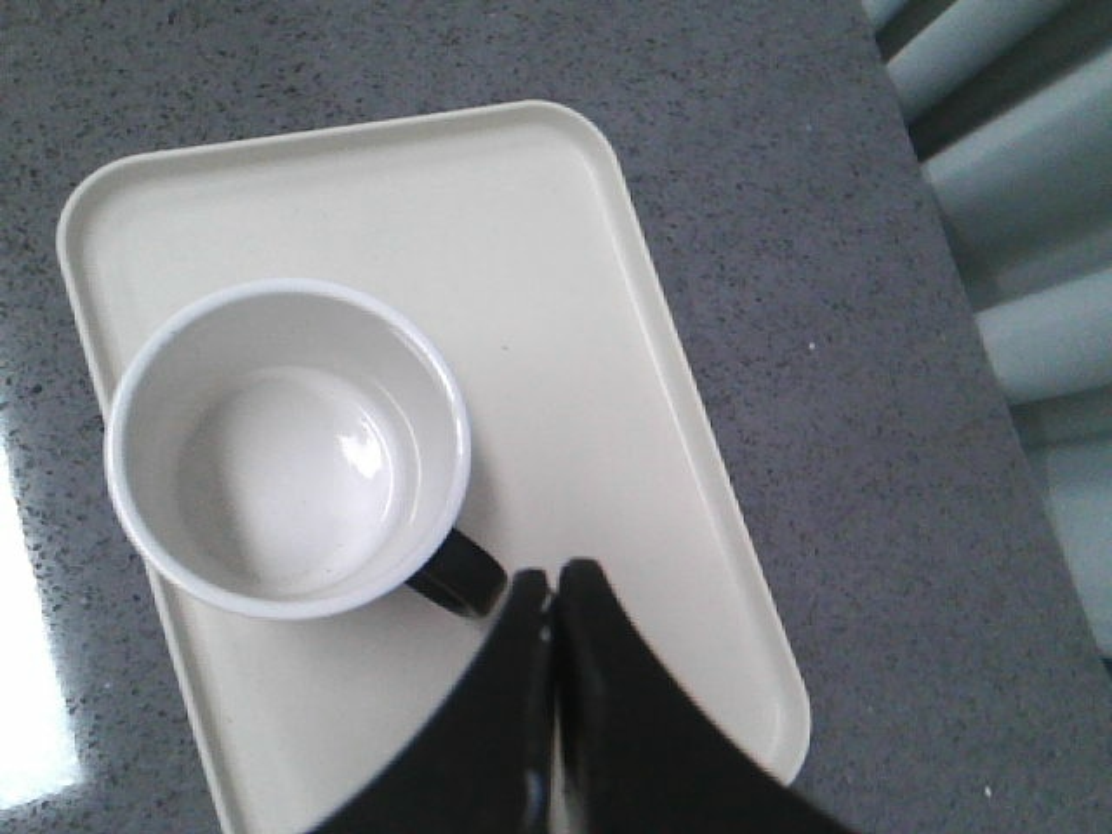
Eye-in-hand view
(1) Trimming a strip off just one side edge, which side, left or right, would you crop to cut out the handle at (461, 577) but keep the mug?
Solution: right
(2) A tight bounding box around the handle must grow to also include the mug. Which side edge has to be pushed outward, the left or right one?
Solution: left
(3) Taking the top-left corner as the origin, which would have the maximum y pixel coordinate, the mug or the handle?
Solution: the handle
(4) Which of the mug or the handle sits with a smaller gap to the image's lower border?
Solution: the handle
